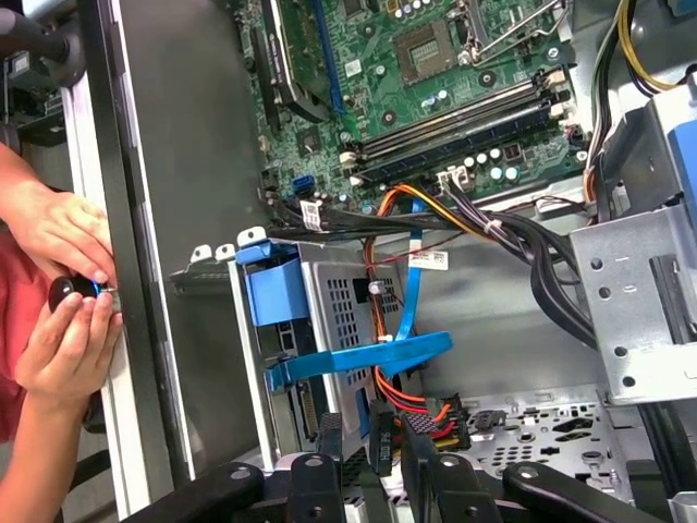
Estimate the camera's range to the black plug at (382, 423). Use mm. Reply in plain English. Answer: From the lens, the black plug at (382, 423) is about 160 mm away.
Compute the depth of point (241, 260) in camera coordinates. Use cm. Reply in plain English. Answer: In camera coordinates, point (241, 260) has a depth of 21.4 cm.
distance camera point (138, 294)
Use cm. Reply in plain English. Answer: Seen from the camera, point (138, 294) lies at a depth of 22.8 cm.
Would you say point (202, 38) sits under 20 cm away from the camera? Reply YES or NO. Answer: NO.
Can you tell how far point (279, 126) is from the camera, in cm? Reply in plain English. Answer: The camera is separated from point (279, 126) by 37.8 cm.
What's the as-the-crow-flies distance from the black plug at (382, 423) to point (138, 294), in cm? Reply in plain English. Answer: The distance separating the black plug at (382, 423) and point (138, 294) is roughly 14.8 cm.
